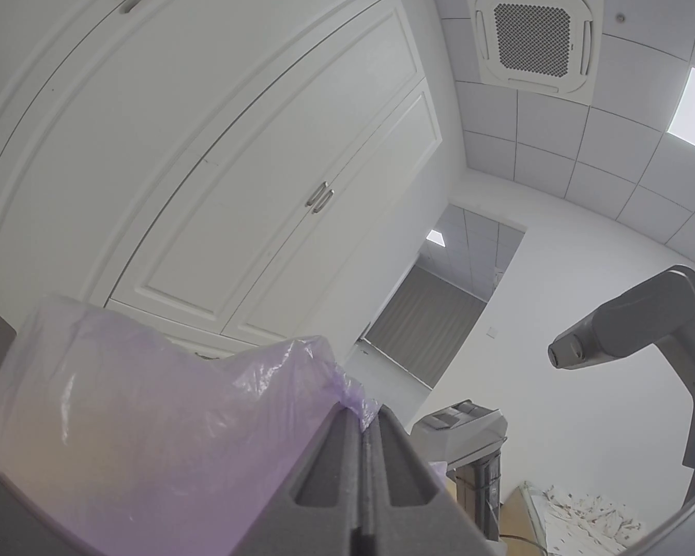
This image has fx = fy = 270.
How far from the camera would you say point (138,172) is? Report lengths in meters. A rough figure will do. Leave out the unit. 0.50
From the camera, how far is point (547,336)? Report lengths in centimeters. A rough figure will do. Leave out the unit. 196
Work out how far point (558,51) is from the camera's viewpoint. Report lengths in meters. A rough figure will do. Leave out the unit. 1.09
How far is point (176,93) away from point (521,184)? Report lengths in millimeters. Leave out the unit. 3187
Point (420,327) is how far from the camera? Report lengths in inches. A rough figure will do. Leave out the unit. 226
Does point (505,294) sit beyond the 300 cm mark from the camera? no
